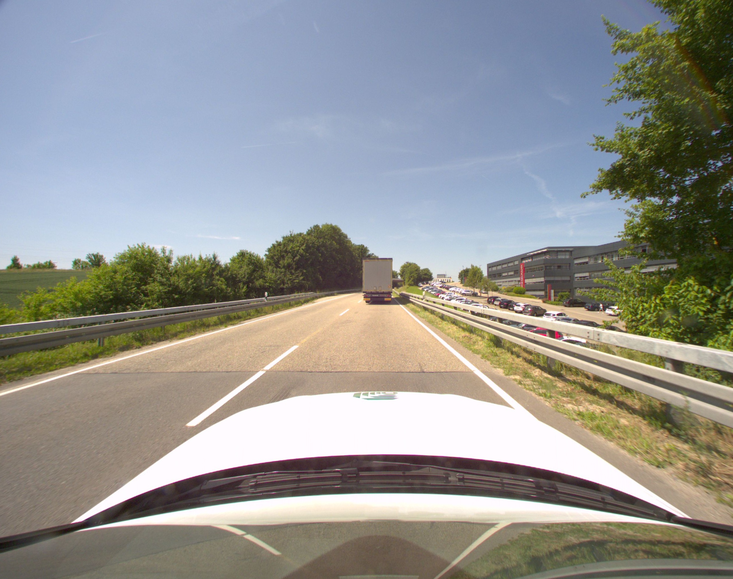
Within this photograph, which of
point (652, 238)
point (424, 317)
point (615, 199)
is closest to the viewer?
point (615, 199)

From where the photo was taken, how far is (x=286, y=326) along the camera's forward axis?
37.2 feet

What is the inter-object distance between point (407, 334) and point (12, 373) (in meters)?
8.87

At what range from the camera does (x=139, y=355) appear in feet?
22.2

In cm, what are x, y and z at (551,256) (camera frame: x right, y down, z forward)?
(5038, -856, 7692)

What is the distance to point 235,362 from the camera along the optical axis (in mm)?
5828

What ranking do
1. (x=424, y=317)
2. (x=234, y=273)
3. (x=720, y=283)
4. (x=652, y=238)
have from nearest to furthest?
(x=720, y=283)
(x=652, y=238)
(x=424, y=317)
(x=234, y=273)

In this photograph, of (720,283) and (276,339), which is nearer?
(720,283)

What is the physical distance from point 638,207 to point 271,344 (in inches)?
474

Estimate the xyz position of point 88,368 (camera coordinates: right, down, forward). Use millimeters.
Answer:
(-5873, 1646, 5696)

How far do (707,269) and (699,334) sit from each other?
1.84 meters

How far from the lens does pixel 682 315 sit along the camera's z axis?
228 inches

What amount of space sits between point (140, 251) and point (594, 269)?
73081 mm

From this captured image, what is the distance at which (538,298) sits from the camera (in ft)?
237

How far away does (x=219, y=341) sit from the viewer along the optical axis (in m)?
8.41

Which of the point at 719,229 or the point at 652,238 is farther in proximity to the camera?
the point at 652,238

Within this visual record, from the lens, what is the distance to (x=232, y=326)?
12030 millimetres

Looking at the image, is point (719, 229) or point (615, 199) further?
point (615, 199)

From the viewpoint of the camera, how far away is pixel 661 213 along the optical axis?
8106 mm

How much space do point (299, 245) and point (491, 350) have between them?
43569mm

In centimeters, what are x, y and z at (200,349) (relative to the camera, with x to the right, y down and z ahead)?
(-454, 163, 729)

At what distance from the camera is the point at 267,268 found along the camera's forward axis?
1654 inches

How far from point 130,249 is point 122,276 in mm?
3425
